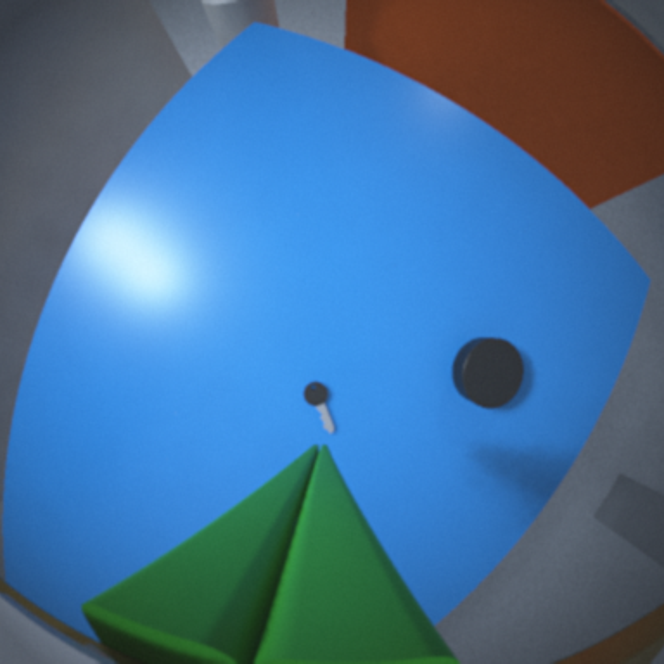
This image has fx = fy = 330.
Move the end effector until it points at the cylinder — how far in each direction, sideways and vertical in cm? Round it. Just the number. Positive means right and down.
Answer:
11, -2
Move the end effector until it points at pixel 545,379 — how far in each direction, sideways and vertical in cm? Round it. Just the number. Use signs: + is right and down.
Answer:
19, -1
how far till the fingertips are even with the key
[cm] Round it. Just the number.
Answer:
11
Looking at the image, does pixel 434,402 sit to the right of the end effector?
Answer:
yes
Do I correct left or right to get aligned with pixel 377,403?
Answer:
right
